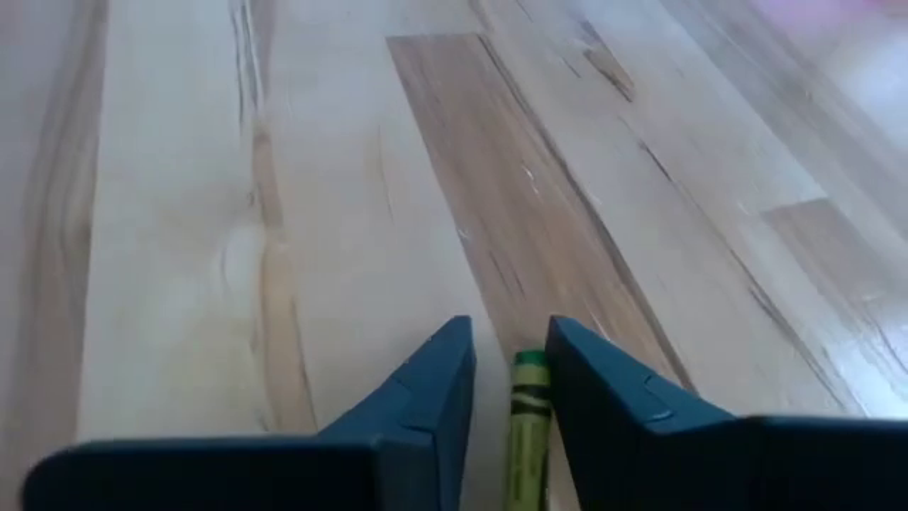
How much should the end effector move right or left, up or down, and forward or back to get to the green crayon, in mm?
2 millimeters right, 3 millimeters down, 27 millimeters back
